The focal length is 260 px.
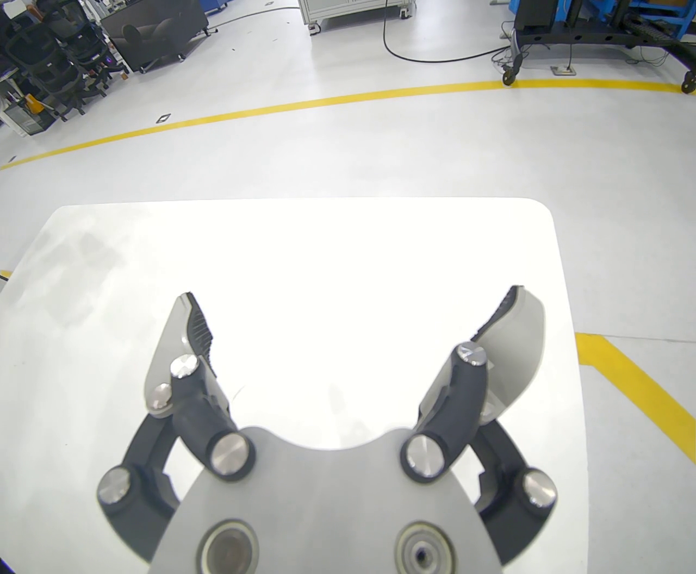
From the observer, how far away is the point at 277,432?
269 millimetres

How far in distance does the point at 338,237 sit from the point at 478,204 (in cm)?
19.6

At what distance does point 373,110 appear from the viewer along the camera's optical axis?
1543mm

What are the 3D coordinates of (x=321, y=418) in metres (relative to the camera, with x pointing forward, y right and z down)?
(0.266, -0.016, 0.153)

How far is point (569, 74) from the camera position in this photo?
4.402 ft

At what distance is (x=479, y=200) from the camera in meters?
0.343

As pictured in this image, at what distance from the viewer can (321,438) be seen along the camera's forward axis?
258mm

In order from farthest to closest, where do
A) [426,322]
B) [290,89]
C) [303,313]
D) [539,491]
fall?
[290,89] > [303,313] > [426,322] > [539,491]

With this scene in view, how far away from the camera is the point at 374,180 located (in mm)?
1255

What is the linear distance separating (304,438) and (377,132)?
152.9 cm

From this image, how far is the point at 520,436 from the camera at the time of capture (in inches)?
8.63

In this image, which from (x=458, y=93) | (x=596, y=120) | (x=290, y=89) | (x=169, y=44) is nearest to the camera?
(x=596, y=120)

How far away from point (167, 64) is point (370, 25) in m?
2.321

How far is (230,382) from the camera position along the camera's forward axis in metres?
0.307

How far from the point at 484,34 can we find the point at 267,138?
1.787m

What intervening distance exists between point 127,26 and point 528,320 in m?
3.990

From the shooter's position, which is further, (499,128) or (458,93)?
(458,93)

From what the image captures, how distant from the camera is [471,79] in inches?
59.00

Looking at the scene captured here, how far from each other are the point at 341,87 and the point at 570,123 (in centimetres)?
137.3

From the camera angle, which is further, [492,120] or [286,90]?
[286,90]

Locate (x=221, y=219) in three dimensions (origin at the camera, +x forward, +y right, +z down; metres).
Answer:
(0.441, -0.199, -0.091)

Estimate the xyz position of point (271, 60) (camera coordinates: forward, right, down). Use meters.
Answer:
(2.228, -0.585, -1.891)
